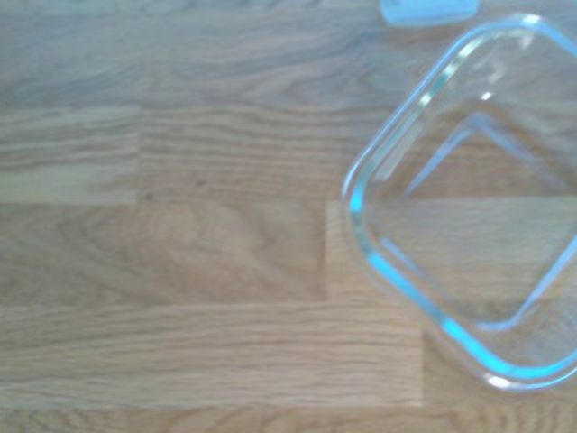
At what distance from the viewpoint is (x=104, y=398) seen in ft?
0.901

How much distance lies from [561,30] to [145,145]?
22.8 cm

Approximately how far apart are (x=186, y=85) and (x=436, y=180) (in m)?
0.142

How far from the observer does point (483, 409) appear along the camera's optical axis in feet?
0.896

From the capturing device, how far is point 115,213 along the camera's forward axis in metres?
0.283

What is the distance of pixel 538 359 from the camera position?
10.81 inches

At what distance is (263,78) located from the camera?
0.289m

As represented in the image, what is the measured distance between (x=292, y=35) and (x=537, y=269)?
0.176 m

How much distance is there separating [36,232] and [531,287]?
25.6cm

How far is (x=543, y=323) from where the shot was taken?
0.906ft

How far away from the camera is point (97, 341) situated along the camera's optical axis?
0.277 metres

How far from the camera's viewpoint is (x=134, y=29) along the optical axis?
0.291 metres

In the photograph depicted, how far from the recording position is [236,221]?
0.927ft

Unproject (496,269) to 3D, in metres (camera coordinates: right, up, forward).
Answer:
(0.102, -0.025, 0.279)

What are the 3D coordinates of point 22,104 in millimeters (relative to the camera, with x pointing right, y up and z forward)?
(-145, 62, 289)

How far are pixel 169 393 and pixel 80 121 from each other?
149mm

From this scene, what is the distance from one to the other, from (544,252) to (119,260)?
0.718ft

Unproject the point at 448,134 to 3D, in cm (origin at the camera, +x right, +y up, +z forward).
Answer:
(8.0, 4.5, 28.5)
